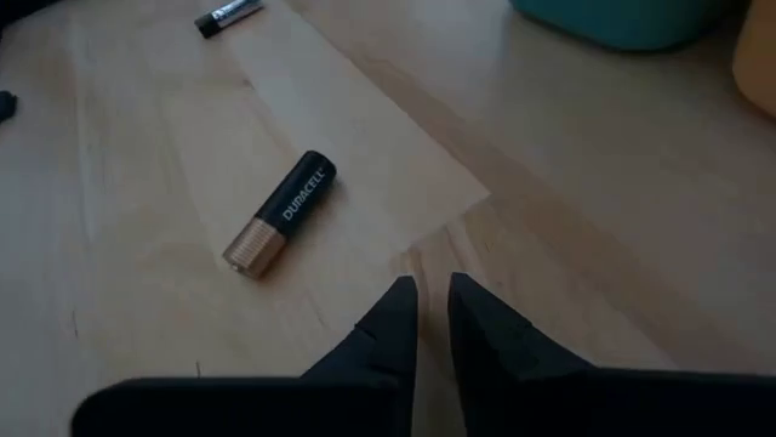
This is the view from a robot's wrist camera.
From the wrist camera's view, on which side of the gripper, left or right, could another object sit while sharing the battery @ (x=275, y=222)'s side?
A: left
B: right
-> A
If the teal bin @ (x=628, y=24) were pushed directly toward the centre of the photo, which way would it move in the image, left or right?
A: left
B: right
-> A
